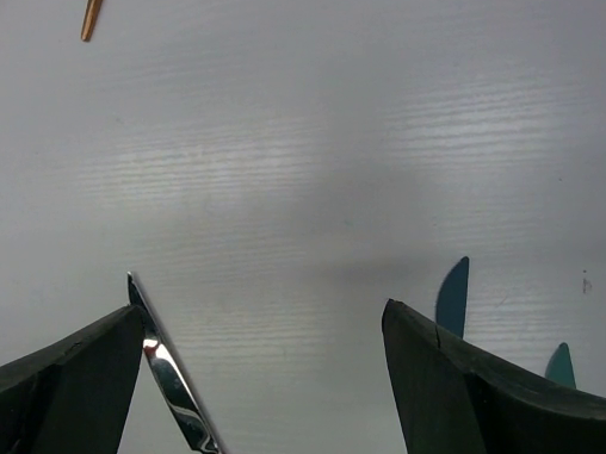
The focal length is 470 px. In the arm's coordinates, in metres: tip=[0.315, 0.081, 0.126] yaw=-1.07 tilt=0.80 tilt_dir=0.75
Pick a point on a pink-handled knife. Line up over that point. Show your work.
Pink-handled knife: at (179, 395)
Where the gripper would land: (317, 268)
Gap right in the picture ~ -0.083 m
Gap up in the picture ~ -0.077 m
Picture right, in the arm's axes = (cos(yaw), sin(yaw)) = (cos(-1.07), sin(-1.07)) = (0.480, -0.877)
Picture up, in the arm's axes = (-sin(yaw), cos(yaw)) = (0.877, 0.480)
Move = gap right * picture right + gap up * picture up = -0.083 * (0.480, -0.877) + (-0.077) * (0.877, 0.480) = (-0.107, 0.036) m
New position = tip + move = (0.315, 0.081) + (-0.107, 0.036) = (0.208, 0.117) m
Length of the move = sqrt((-0.107)**2 + 0.036**2) = 0.113 m
Already lined up (within 0.02 m)? 0.113 >= 0.02, so no
